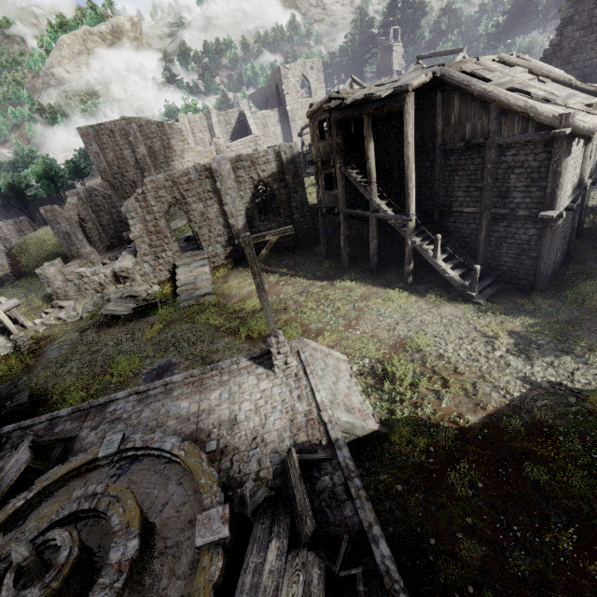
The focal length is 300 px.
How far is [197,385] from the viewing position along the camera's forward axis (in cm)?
1060

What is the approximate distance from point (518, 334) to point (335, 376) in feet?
24.6

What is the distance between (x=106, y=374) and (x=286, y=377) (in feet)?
34.3

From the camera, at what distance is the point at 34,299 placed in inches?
960

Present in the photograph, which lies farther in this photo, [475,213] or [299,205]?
[299,205]

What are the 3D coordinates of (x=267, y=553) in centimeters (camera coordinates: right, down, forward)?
(-58, 471, 552)

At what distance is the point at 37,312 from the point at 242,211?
59.8 ft

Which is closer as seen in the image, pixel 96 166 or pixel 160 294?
pixel 160 294

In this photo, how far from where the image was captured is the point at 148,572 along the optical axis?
561 cm

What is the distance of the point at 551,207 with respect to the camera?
38.7 ft

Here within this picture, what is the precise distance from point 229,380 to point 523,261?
45.4ft

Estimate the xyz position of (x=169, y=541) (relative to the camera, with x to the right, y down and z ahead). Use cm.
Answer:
(-259, 488, 599)

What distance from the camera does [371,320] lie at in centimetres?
1447

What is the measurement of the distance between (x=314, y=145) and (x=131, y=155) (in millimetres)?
29304

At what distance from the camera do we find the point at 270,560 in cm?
539

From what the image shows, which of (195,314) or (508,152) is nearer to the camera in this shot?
(508,152)

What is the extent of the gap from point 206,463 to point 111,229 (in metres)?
31.1

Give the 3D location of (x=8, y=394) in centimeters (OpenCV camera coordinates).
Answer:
(-1338, 442, 1379)

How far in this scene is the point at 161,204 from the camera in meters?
21.5

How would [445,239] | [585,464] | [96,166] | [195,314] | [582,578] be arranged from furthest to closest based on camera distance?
1. [96,166]
2. [195,314]
3. [445,239]
4. [585,464]
5. [582,578]

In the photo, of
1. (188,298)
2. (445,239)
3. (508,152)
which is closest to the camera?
(508,152)

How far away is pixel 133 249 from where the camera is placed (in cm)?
2412

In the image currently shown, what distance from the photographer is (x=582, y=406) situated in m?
8.77
